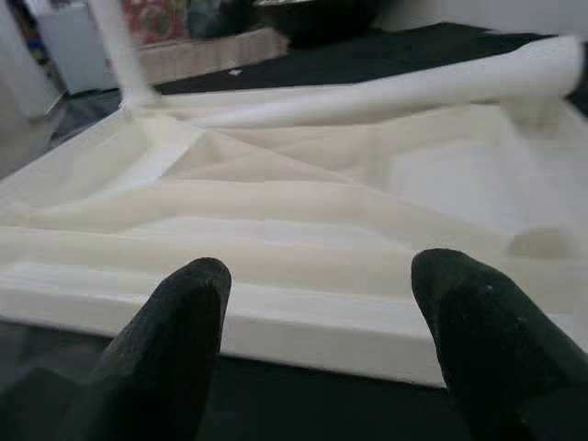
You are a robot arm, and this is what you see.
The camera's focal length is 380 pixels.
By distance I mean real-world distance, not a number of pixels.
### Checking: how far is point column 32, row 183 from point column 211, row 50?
844 mm.

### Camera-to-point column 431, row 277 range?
90 mm.

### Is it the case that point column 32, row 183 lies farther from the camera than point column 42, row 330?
Yes.

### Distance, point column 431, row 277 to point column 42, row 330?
226 mm.

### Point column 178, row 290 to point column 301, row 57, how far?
750 mm.

